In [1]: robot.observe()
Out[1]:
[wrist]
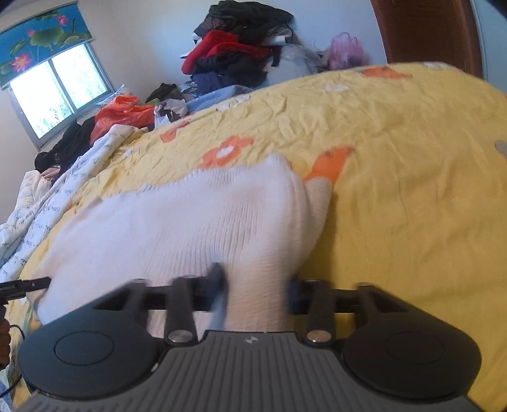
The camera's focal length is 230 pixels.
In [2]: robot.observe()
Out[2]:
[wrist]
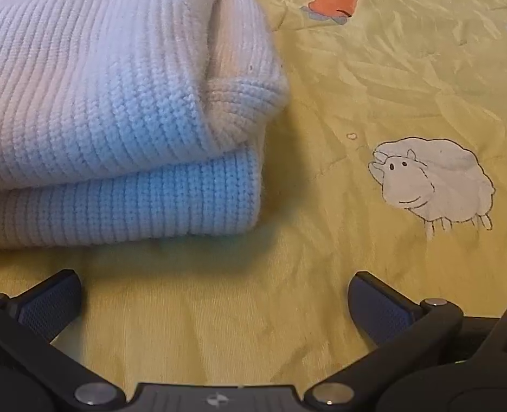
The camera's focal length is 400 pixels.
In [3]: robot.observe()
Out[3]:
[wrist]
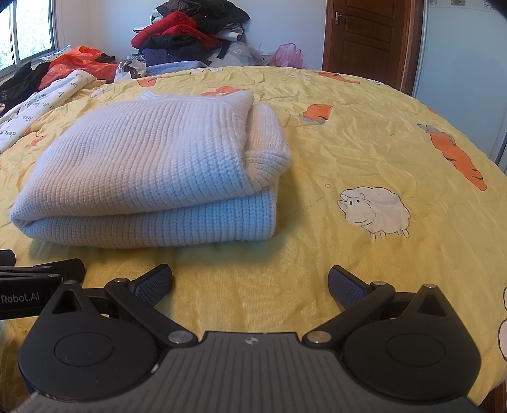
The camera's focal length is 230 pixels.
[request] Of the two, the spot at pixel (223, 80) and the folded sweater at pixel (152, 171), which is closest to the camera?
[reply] Looking at the spot at pixel (223, 80) and the folded sweater at pixel (152, 171), the camera sits closer to the folded sweater at pixel (152, 171).
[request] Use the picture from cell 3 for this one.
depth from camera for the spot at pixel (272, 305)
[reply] The spot at pixel (272, 305) has a depth from the camera of 5.0 inches.
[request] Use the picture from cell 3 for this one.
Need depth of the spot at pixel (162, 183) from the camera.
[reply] The range from the camera to the spot at pixel (162, 183) is 4.9 inches.
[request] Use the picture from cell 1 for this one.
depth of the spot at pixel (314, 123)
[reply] The z-distance from the camera to the spot at pixel (314, 123) is 13.1 inches.
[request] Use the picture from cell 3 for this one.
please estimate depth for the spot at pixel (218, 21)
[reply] The spot at pixel (218, 21) appears at a camera distance of 56.6 inches.
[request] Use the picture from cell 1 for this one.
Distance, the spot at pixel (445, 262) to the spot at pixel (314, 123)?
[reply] Straight-line distance, the spot at pixel (445, 262) to the spot at pixel (314, 123): 10.9 inches.
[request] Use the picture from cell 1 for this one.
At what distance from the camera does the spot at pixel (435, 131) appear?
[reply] By my estimate, the spot at pixel (435, 131) is 8.3 inches from the camera.
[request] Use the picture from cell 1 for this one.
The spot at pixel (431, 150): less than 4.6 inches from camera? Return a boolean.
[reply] False
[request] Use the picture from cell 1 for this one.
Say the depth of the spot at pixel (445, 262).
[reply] Relative to the camera, the spot at pixel (445, 262) sits at a depth of 4.5 inches.
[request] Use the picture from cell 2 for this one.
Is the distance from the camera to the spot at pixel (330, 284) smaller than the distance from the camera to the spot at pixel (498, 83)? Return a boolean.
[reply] True
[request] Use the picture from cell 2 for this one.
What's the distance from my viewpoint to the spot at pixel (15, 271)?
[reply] By my estimate, the spot at pixel (15, 271) is 5.5 inches from the camera.
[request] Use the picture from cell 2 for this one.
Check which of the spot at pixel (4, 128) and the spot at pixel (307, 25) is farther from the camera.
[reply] Of the spot at pixel (4, 128) and the spot at pixel (307, 25), the one with the larger depth is the spot at pixel (307, 25).
